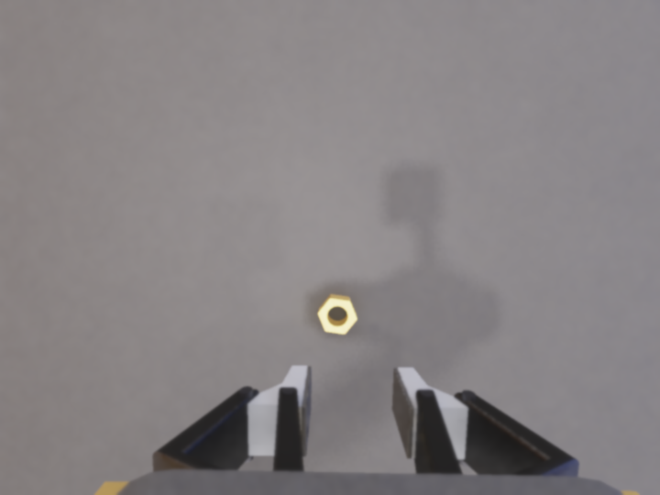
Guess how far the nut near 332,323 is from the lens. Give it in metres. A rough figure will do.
0.25 m
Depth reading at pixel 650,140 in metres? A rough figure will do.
0.23 m
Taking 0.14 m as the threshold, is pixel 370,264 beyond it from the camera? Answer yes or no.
yes
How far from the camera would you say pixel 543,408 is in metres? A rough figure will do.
0.26 m
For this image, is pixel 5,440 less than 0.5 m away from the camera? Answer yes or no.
yes
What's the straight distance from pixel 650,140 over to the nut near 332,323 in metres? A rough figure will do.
0.27 m
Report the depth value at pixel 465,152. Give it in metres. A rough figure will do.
0.24 m
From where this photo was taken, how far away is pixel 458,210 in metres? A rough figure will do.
0.24 m
